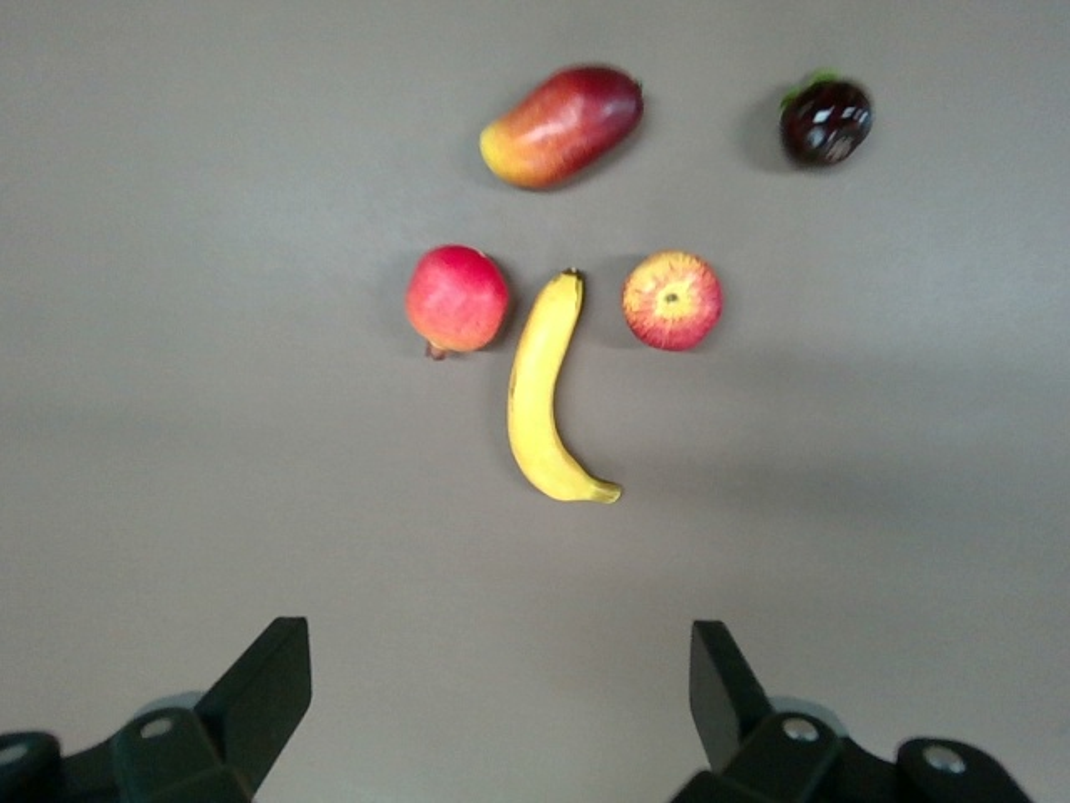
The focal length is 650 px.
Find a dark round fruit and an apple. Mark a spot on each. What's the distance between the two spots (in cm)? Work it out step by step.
Dark round fruit: at (826, 121), depth ≈ 44.4 cm
Apple: at (671, 300), depth ≈ 46.0 cm
Difference across the image ≈ 16.1 cm
Depth difference = 46.0 - 44.4 = 1.6 cm
Distance = √(difference across the image² + depth difference²) = √(16.1² + 1.6²) = 16.2 cm
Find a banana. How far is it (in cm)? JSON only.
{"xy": [552, 469], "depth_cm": 52.1}
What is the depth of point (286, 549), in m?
0.583
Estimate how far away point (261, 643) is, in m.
0.135
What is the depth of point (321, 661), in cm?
60.1
